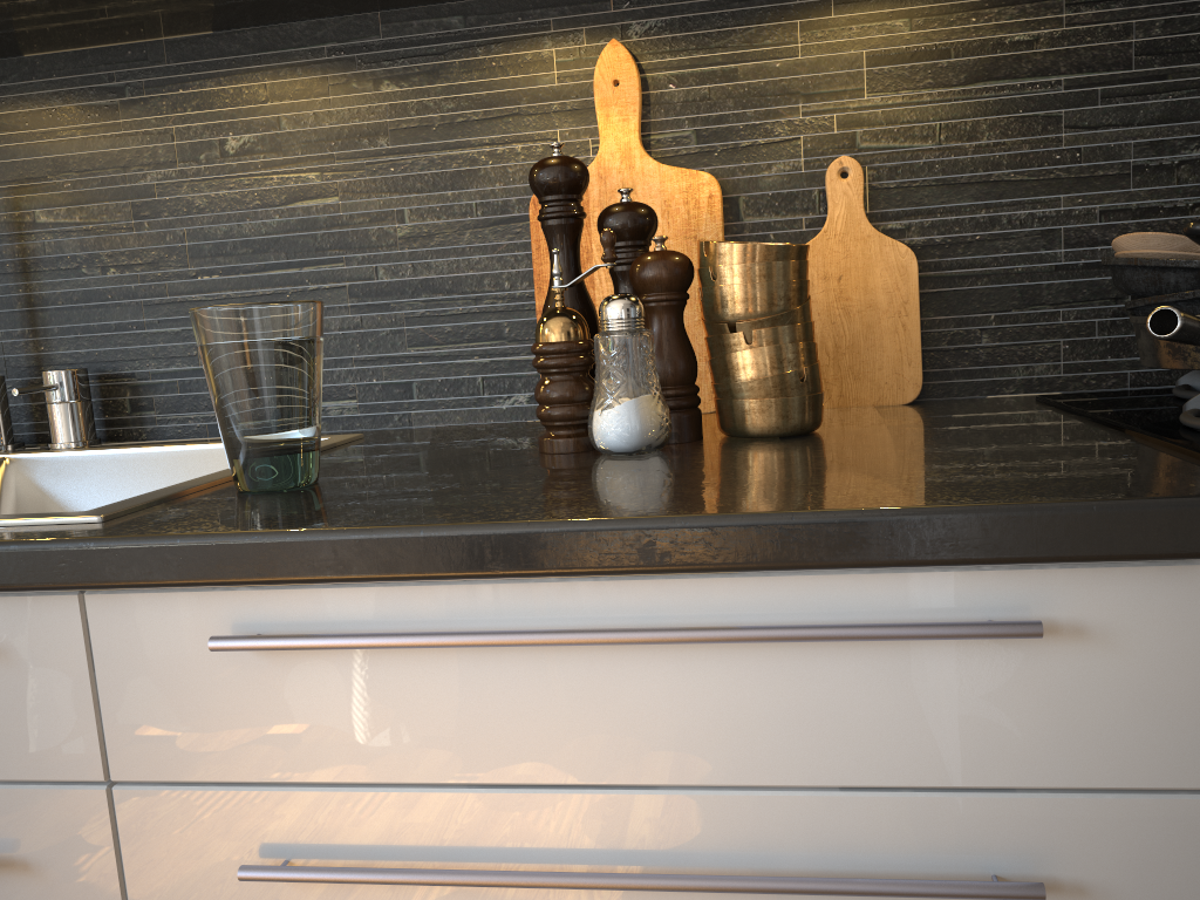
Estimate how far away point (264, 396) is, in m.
0.78
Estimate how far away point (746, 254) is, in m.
0.91
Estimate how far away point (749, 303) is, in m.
0.92
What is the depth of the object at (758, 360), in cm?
94.8
